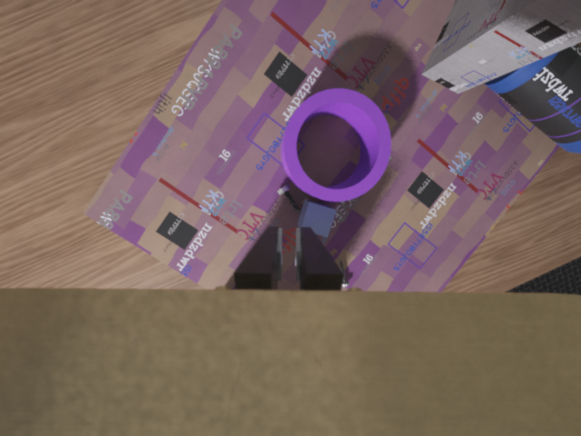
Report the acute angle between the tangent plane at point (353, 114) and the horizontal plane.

90 degrees

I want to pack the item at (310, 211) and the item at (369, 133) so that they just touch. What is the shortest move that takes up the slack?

0.6 cm

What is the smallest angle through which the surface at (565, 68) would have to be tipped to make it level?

15 degrees

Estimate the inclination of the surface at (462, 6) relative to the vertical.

0 degrees

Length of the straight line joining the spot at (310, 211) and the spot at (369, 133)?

9.3 cm

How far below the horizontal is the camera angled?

79 degrees

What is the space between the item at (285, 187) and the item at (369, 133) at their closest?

0.5 cm

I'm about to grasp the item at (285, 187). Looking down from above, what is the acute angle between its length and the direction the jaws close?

55 degrees

